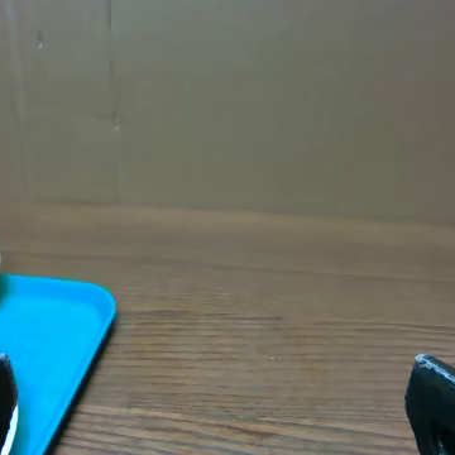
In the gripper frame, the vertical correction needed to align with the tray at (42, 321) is 16.5 cm down.
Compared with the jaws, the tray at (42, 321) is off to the left.
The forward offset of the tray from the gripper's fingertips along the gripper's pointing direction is 23.3 cm.
